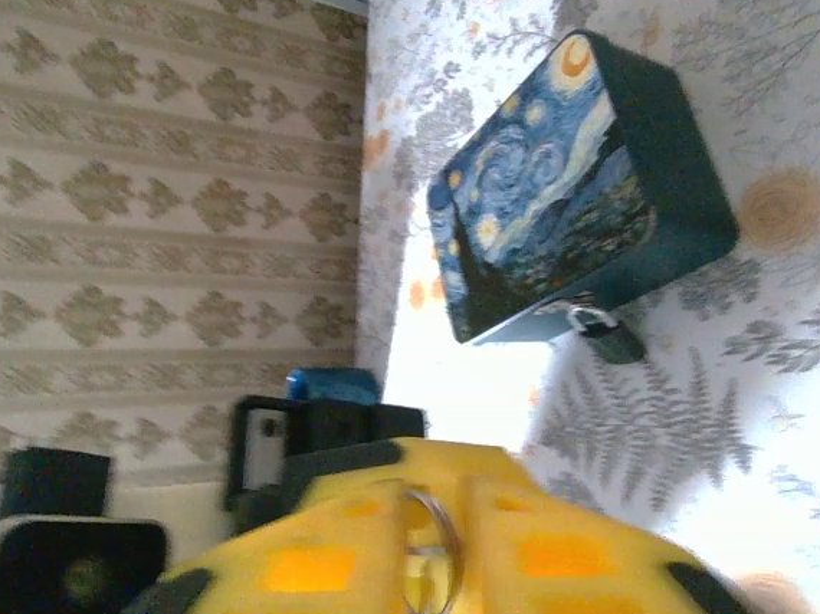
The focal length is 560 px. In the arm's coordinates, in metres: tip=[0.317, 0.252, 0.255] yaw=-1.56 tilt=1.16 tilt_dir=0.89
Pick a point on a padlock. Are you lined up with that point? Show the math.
Padlock: at (607, 335)
Spot straight below the gripper: right of the picture
Offset right in the picture: about -0.148 m
Offset up in the picture: about 0.052 m
Picture right, in the arm's axes = (cos(yaw), sin(yaw)) = (cos(-1.56), sin(-1.56)) = (0.011, -1.000)
Picture up, in the arm's axes = (-sin(yaw), cos(yaw)) = (1.000, 0.011)
Move = offset right * picture right + offset up * picture up = -0.148 * (0.011, -1.000) + 0.052 * (1.000, 0.011) = (0.050, 0.149) m
New position = tip + move = (0.317, 0.252) + (0.050, 0.149) = (0.367, 0.401) m
Distance to move = sqrt(0.050^2 + 0.149^2) = 0.157 m
Lined up (within 0.02 m)? 0.157 >= 0.02, so no
